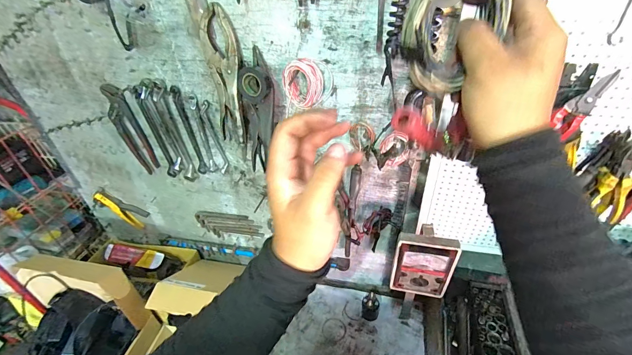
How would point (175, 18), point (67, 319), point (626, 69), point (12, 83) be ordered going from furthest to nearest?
point (67, 319) > point (12, 83) > point (175, 18) > point (626, 69)

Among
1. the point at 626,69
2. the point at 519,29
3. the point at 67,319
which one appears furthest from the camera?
the point at 67,319

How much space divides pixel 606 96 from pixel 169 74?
2.659ft

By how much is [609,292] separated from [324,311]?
33.24 inches

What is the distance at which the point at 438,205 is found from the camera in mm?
717

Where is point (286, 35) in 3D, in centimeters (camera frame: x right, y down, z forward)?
(-5.2, -25.2, 55.5)

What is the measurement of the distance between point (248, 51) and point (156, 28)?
18.3 cm

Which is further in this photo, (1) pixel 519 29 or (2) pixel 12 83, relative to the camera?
(2) pixel 12 83

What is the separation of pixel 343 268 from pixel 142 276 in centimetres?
67.8

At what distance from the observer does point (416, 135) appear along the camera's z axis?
0.845 ft

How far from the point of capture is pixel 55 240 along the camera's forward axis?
1.02 metres

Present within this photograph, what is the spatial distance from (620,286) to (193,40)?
67.8 centimetres

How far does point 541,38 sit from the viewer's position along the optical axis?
0.19m

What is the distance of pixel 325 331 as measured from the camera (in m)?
0.89

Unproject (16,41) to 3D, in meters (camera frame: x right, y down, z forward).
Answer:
(-0.661, -0.299, 0.700)

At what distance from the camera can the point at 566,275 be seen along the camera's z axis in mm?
190

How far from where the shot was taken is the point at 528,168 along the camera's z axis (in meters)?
0.20

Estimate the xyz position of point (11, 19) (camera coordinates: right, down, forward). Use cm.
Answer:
(-63.7, -33.1, 66.5)

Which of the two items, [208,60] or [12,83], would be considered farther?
[12,83]

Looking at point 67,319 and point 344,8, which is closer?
point 344,8

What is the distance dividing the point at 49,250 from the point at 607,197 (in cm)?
147.6

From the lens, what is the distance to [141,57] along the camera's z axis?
65.7cm

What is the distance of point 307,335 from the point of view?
2.896 feet
